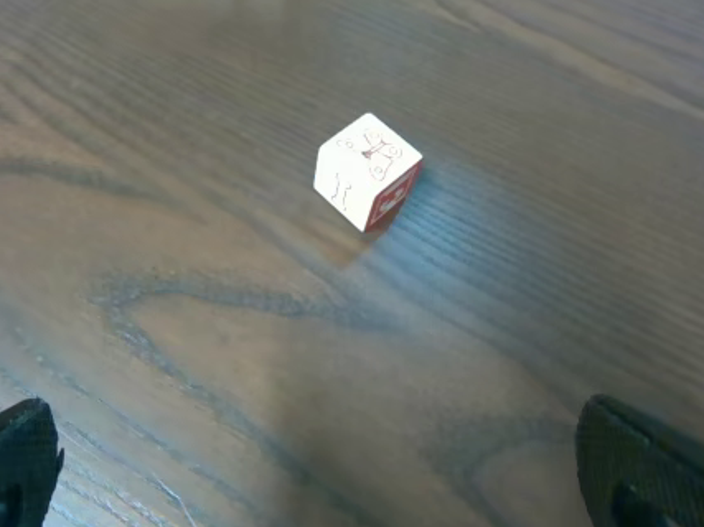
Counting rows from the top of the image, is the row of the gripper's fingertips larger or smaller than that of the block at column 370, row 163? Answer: larger
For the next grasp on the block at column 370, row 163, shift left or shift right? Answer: right
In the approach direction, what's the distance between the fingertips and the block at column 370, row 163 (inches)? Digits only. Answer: 5.1
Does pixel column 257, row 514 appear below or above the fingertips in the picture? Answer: below
